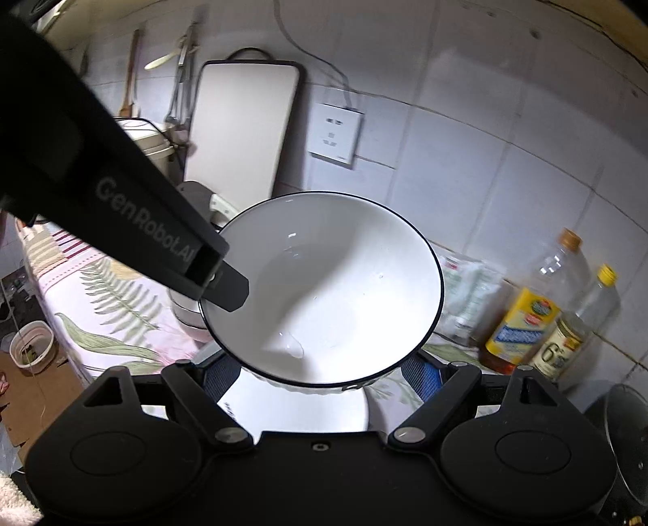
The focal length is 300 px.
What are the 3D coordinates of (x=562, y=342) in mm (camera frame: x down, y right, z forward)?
(96, 382, 354)

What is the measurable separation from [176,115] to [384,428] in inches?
30.40

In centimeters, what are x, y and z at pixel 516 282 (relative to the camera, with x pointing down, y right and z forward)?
(0.2, 32.3, 41.9)

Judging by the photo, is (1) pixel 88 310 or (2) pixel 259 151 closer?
(1) pixel 88 310

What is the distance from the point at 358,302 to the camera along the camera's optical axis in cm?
16.5

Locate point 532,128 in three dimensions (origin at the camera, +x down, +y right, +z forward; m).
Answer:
(-0.216, 0.300, 0.305)

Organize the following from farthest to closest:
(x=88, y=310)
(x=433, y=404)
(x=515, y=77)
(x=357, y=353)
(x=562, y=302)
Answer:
(x=88, y=310)
(x=562, y=302)
(x=515, y=77)
(x=357, y=353)
(x=433, y=404)

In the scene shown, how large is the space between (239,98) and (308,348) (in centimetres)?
53.9

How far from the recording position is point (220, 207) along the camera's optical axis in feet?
1.91

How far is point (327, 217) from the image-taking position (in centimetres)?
17.3

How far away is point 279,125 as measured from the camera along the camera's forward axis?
18.83 inches

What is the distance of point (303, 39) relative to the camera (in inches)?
15.88

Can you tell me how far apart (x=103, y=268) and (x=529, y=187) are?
0.74 meters

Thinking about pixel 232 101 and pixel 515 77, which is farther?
pixel 232 101

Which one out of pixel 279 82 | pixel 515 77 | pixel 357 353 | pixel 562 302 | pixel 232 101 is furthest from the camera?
pixel 232 101

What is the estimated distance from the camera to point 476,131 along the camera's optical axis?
1.165ft

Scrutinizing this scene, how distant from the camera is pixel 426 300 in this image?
0.441 ft

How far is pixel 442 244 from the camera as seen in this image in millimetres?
466

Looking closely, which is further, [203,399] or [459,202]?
[459,202]

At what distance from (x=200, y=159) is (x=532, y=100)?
0.64 metres

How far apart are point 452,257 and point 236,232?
38.3 cm

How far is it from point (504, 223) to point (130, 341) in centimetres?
58.0

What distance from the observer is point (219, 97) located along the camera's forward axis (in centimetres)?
51.6
